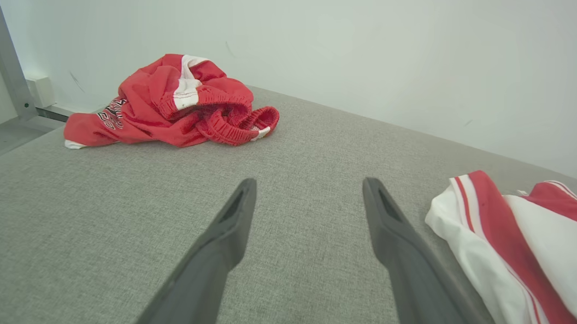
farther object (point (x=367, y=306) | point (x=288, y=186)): point (x=288, y=186)
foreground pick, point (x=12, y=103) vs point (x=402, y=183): point (x=402, y=183)
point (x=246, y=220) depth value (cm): 10
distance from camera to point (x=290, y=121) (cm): 39
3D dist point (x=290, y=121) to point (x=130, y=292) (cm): 28
